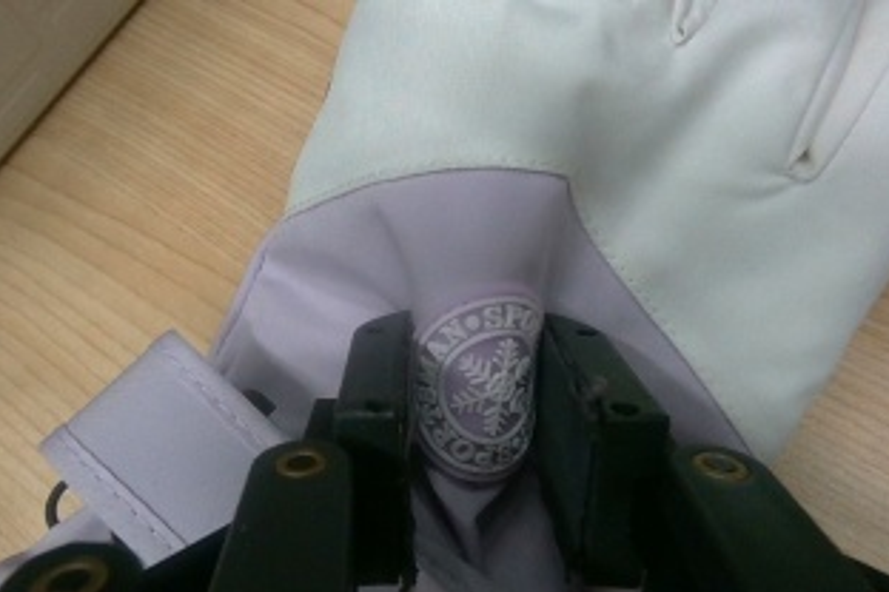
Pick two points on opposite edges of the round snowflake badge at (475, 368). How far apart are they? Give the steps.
True size ≈ 2.8 cm
Opposite edges: (466, 482), (481, 300)
Size in the image = √((481 - 466)² + (482 - 300)²) = 183 px
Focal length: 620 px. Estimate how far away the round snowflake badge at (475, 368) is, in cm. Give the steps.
Depth = focal length × true size / size in the image = 620 × 2.8 / 183 = 9.5 cm
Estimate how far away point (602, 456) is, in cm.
7.3
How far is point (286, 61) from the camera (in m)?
0.200
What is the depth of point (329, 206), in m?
0.100
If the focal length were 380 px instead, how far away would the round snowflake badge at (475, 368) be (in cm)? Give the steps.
Depth = focal length × true size / size in the image = 380 × 2.8 / 183 = 5.8 cm
